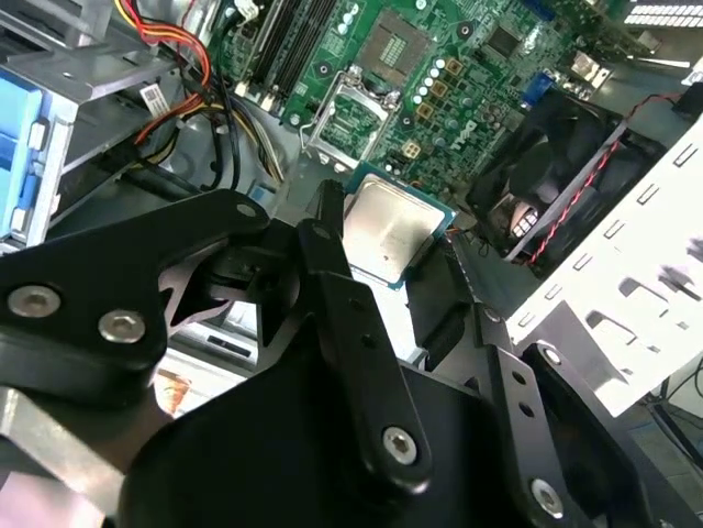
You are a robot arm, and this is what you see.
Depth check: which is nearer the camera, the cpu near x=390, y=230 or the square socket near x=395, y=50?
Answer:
cpu
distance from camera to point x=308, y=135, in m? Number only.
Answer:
0.352
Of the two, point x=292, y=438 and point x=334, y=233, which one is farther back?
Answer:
point x=334, y=233
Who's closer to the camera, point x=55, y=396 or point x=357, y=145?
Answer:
point x=55, y=396
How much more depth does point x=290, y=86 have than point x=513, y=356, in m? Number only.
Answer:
0.227
